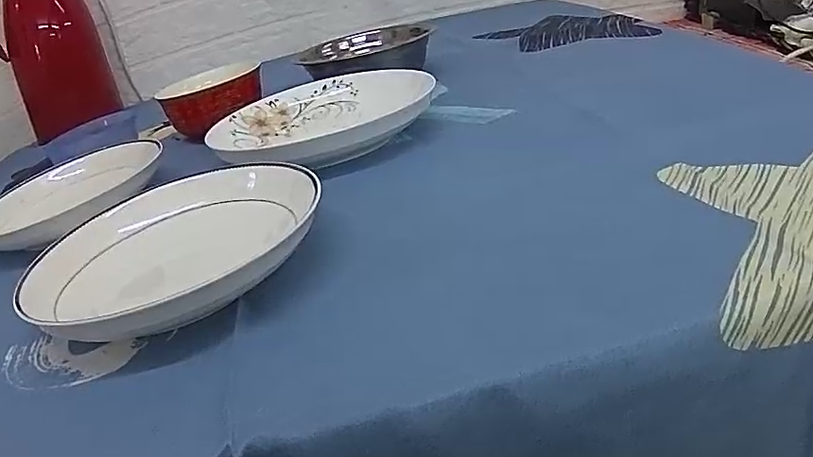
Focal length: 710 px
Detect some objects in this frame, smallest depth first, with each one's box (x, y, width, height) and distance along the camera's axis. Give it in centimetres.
white plate: [14, 165, 306, 177], 40.3 cm
white plate: [204, 69, 233, 98], 58.3 cm
red bowl: [155, 64, 107, 76], 61.3 cm
stainless steel bowl: [294, 25, 138, 55], 61.4 cm

